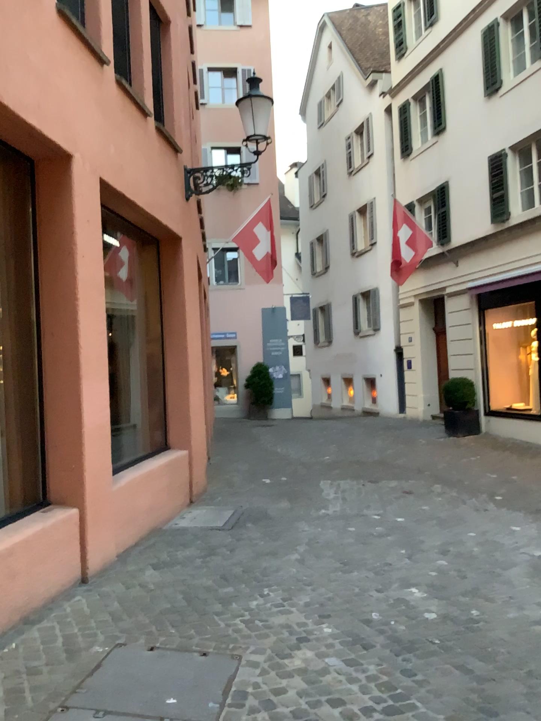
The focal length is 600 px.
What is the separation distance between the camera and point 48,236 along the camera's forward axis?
4547mm

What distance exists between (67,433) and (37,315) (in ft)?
3.12

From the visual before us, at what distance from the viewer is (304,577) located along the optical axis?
4.47 m

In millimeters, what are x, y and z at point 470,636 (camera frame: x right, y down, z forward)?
(1180, 1665, 3545)

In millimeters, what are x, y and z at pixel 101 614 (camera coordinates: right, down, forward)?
(-1040, 1619, 3744)

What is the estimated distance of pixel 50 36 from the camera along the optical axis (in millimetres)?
4270

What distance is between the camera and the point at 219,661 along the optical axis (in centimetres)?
316

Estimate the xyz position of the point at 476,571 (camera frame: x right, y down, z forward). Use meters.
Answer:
(1.59, 1.69, 4.66)

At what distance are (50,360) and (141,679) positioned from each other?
7.92ft

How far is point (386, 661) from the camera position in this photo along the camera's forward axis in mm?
3205

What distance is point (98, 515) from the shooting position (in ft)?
15.2

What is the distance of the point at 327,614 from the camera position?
3811 mm

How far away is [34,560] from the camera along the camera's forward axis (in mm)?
3697

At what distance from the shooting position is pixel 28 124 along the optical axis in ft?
12.7
